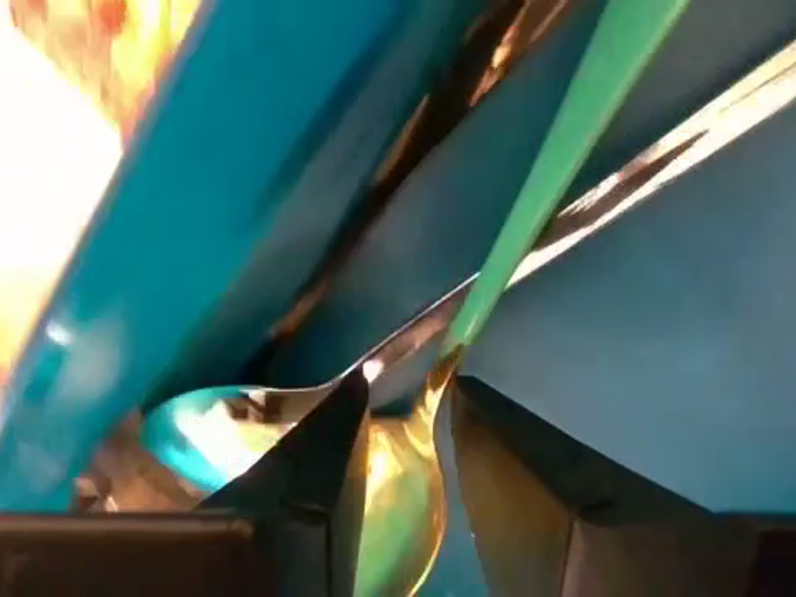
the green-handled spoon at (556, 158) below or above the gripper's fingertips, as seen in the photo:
above
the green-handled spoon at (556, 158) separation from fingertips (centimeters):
5
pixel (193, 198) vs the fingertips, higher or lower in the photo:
higher
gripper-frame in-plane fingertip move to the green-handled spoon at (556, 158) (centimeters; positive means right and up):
(3, 5)
